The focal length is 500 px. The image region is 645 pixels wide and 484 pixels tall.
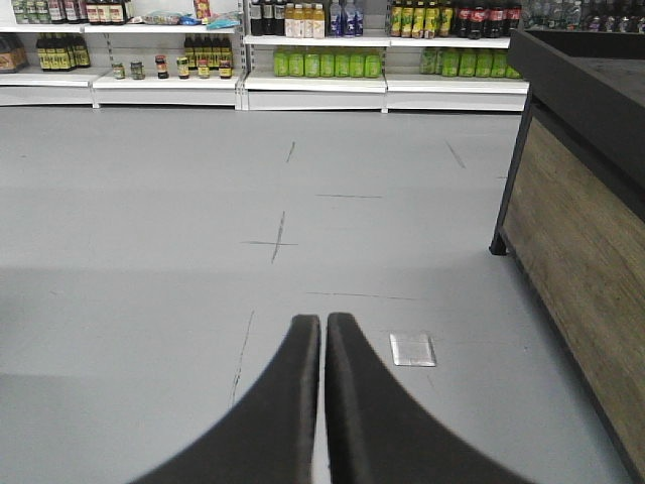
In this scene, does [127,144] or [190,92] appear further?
[190,92]

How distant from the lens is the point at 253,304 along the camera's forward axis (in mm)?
1569

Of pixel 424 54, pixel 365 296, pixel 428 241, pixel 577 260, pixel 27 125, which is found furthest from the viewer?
pixel 424 54

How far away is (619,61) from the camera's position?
4.839 ft

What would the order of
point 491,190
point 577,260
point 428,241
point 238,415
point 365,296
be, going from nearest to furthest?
point 238,415 → point 577,260 → point 365,296 → point 428,241 → point 491,190

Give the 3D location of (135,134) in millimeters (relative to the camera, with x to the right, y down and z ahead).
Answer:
(-1045, -527, 2826)

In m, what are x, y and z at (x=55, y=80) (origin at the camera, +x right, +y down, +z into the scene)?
(-1.685, -0.942, 3.196)

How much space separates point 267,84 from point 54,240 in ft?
5.752

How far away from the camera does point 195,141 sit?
9.009ft

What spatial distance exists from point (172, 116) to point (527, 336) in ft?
8.047

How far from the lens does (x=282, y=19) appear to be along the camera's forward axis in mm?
3117

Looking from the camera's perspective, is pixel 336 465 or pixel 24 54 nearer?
pixel 336 465

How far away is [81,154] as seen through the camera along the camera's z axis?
2.565m

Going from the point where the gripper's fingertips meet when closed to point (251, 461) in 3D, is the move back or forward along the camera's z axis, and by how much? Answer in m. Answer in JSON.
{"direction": "back", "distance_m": 0.059}

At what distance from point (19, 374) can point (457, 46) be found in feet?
9.291

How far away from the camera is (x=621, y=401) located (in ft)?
3.369

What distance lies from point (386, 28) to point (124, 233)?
2305mm

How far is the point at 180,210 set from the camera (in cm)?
207.8

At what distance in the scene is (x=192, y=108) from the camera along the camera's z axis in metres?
3.241

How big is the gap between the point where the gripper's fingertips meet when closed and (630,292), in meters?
1.087

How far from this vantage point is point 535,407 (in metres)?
1.245

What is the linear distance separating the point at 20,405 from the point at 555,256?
1.410m

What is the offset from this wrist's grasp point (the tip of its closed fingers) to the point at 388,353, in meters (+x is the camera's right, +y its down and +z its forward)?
(0.189, 0.322, 1.277)

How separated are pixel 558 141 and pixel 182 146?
1.936 metres

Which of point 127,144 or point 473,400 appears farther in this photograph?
point 127,144

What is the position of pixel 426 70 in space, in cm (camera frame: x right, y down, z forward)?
(71.6, -107.0, 338.6)

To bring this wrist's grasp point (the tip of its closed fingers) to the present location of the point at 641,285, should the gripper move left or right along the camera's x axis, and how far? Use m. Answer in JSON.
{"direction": "right", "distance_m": 0.619}
